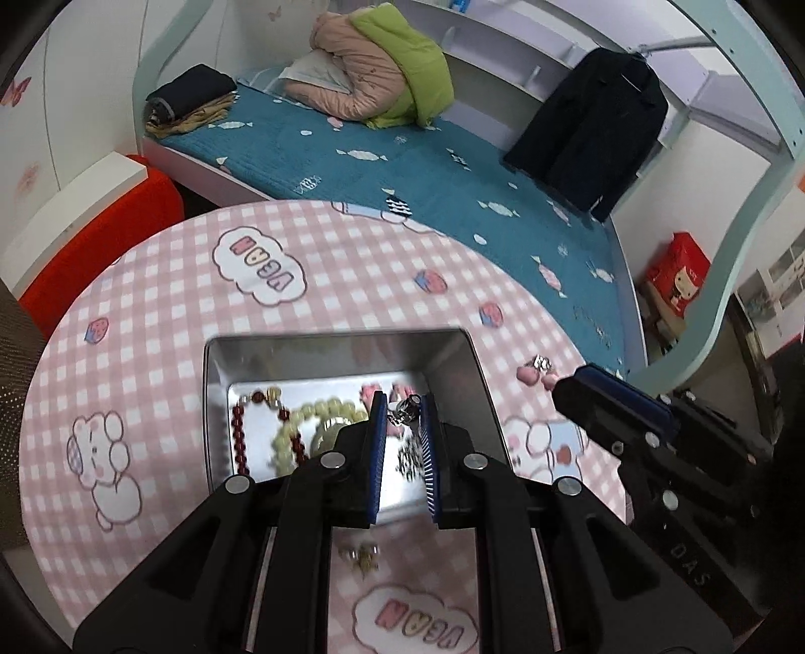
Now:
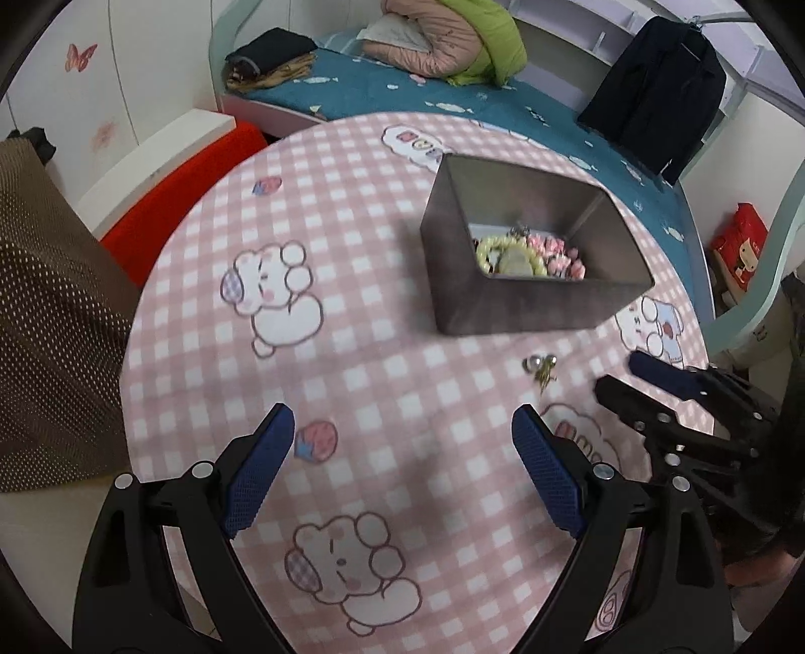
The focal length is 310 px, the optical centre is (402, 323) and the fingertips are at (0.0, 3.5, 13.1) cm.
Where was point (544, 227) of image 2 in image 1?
[396, 366]
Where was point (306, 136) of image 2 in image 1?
[140, 253]
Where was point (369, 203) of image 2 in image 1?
[180, 360]
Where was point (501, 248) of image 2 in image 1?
[321, 416]
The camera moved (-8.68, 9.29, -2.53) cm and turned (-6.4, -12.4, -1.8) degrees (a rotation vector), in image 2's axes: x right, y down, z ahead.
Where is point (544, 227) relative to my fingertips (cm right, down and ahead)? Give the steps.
Match in image 1: (396, 366)
Lens distortion: too large to triangulate
Depth ≈ 23.3 cm
Right of the camera ≈ 12.0 cm
Down from the camera ≈ -8.1 cm
Offset = (right, down, depth) - fingertips = (12.0, -8.1, 23.3) - (0.0, 3.5, 13.1) = (12.0, -11.6, 10.2) cm
Would closing now pinch that exact spot? no
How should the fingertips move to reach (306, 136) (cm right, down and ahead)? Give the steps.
Match in image 1: (140, 253)
Lens distortion: too large to triangulate
Depth ≈ 25.4 cm
Right of the camera ≈ -9.5 cm
Down from the camera ≈ -18.4 cm
Offset = (right, down, depth) - fingertips = (-9.5, -18.4, 25.4) - (0.0, 3.5, 13.1) = (-9.5, -21.9, 12.3) cm
Would closing now pinch that exact spot? no
